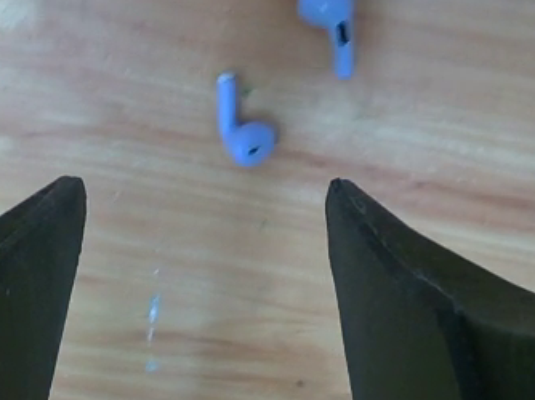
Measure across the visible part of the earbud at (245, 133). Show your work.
Physical span: about 2.7 cm
Edge pixels: (218, 96), (264, 159)
Apparent span = sqrt((264 - 218)^2 + (159 - 96)^2) = 78 px
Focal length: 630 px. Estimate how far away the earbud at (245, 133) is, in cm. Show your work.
Depth = focal length * physical span / apparent span = 630 * 2.7 / 78 = 21.8 cm
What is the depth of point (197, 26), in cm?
20.7
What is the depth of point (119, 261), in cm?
24.8
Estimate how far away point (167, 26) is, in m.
0.208
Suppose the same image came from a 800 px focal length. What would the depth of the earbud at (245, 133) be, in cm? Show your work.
Depth = focal length * physical span / apparent span = 800 * 2.7 / 78 = 27.7 cm
